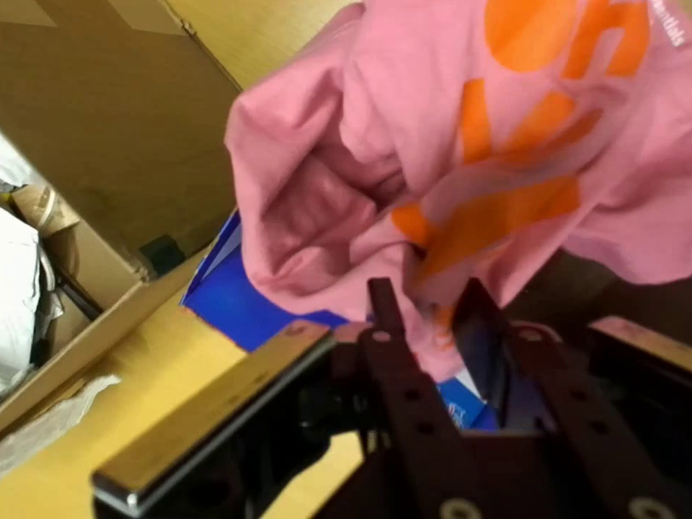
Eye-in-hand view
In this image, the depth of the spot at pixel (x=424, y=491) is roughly 7.4 cm.
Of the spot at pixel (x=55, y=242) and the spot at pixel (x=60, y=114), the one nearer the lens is the spot at pixel (x=60, y=114).
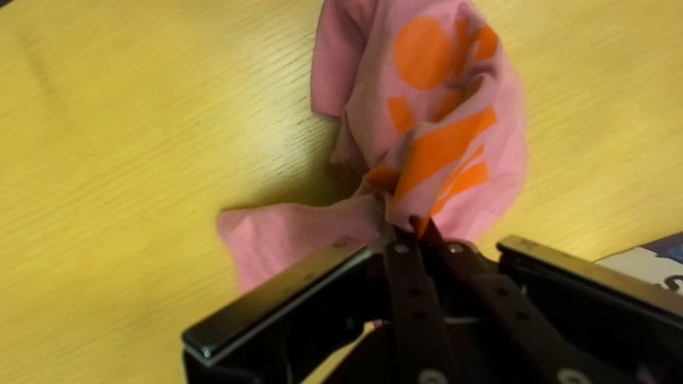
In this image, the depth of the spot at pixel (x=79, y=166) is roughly 29.8 cm.
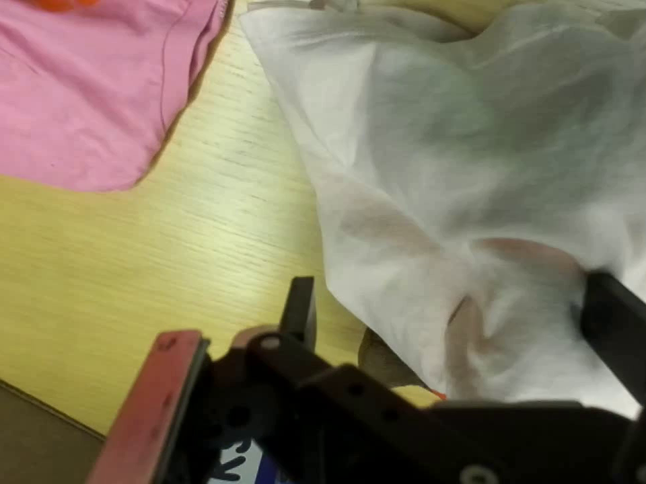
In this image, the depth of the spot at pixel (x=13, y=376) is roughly 37.3 cm.
